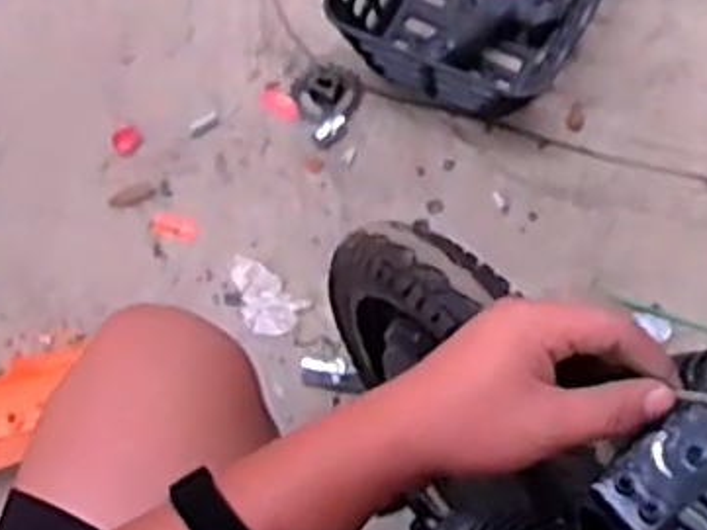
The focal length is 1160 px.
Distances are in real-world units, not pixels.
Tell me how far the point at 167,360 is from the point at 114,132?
2.575 ft

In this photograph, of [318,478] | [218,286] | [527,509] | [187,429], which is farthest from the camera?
[218,286]

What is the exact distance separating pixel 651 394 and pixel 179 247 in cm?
81.9

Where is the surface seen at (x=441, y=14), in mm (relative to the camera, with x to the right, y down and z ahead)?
(108, -310, 1453)

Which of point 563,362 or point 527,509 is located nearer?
point 563,362

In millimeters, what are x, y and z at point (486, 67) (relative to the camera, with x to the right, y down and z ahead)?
(158, -236, 1405)

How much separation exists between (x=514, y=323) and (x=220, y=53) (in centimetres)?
95.1

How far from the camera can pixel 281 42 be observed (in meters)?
1.43

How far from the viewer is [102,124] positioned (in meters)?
1.36

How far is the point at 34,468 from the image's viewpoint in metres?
0.62

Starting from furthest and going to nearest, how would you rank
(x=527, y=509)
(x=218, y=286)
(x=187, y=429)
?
(x=218, y=286) > (x=527, y=509) > (x=187, y=429)

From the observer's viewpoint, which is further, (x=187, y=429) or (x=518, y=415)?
(x=187, y=429)

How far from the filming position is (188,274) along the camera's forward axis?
1.28m

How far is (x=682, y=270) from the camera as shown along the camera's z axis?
1.28 meters

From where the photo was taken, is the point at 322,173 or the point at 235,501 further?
the point at 322,173

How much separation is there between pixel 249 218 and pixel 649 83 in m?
0.51

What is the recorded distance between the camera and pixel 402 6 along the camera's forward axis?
1.44 meters

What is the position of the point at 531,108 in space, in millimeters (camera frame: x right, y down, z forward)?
(206, -182, 1373)

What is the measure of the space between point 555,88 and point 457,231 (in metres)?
0.22

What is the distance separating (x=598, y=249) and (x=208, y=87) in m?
0.50

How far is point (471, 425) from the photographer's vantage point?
20.62 inches

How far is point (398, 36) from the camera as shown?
4.728ft

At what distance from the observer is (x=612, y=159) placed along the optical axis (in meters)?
1.36
